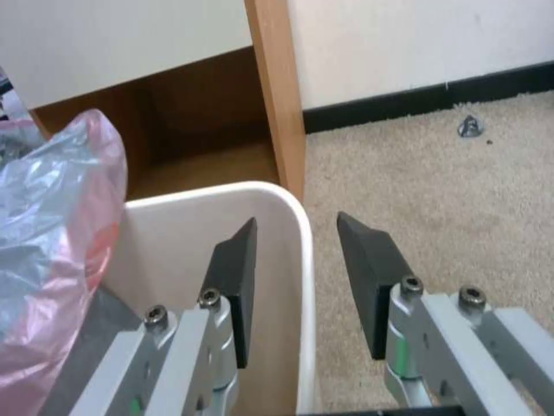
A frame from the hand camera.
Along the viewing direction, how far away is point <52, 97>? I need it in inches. 17.0 in.
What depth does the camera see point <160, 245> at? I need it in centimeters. 20.6 cm.
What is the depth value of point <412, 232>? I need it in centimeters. 51.1 cm.
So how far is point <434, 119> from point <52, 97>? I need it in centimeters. 80.7 cm.
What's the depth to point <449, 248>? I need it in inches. 18.7 in.
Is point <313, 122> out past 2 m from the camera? No.
